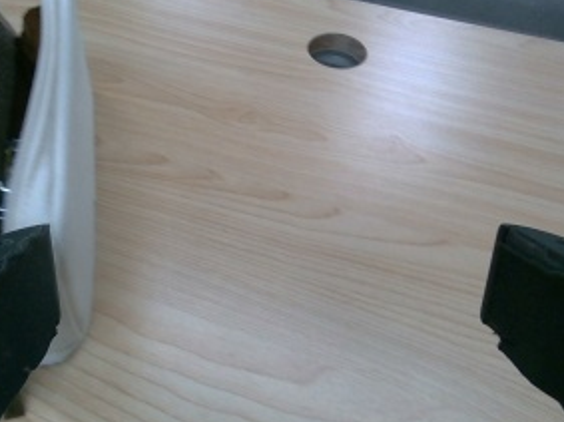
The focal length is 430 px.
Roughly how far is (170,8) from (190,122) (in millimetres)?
150

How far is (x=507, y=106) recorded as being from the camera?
0.349 metres

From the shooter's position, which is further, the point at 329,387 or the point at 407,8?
the point at 407,8

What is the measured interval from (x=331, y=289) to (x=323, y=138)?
11.5 cm

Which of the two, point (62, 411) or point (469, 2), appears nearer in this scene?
point (62, 411)

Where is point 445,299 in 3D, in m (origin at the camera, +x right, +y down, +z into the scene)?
(0.088, 0.049, 0.249)

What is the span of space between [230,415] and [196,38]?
0.297 m

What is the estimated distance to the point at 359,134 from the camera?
0.316 meters

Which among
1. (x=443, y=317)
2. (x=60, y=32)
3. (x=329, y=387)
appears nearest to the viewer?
(x=60, y=32)

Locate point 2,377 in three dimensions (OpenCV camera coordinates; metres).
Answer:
(-0.045, 0.027, 0.065)

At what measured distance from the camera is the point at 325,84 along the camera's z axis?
0.344 metres

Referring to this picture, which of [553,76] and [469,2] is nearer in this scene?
[553,76]

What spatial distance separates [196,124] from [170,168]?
44mm

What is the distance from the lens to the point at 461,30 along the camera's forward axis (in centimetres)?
40.3

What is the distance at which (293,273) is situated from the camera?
0.811 feet

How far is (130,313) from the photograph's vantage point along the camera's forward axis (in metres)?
0.222

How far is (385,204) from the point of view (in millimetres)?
283

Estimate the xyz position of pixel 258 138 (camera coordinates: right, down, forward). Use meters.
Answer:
(-0.018, -0.051, 0.304)

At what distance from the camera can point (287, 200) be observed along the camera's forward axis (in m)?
0.276

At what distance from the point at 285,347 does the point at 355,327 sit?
0.039 meters

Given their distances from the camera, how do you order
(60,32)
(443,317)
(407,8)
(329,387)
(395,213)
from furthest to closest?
(407,8) > (395,213) > (443,317) > (329,387) > (60,32)

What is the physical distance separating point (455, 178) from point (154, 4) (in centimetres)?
30.0

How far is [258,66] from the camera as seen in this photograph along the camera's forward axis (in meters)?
0.350
